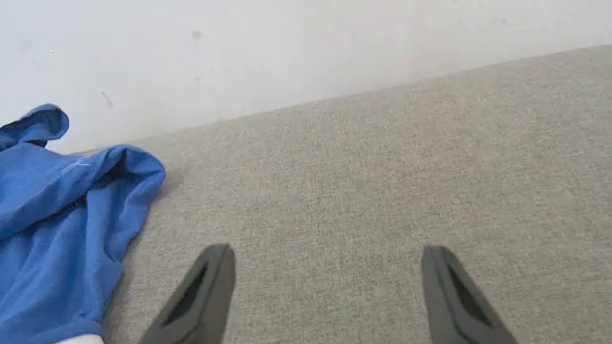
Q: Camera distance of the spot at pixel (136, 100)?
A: Its depth is about 56.1 cm.
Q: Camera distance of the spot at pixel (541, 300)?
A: Its depth is about 19.7 cm.
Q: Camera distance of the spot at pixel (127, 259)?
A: Its depth is about 27.6 cm.
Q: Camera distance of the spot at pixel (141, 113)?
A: Its depth is about 57.0 cm.
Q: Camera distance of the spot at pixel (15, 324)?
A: Its depth is about 22.2 cm.
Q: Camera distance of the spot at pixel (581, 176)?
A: Its depth is about 25.8 cm.
